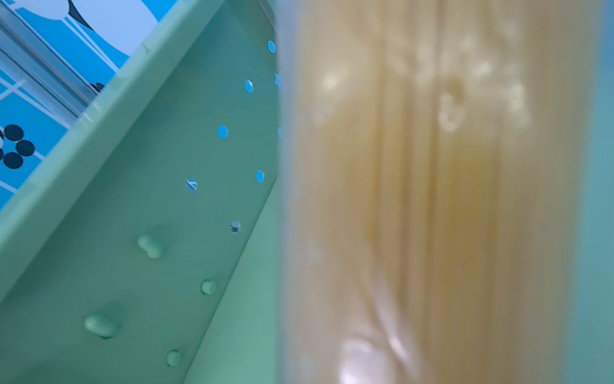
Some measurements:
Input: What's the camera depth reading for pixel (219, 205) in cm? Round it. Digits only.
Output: 19
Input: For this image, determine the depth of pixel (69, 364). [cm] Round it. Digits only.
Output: 14
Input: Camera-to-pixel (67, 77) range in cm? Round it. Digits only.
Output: 56
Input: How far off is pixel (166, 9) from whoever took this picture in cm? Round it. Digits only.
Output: 42
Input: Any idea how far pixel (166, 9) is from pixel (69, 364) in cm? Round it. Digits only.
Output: 35
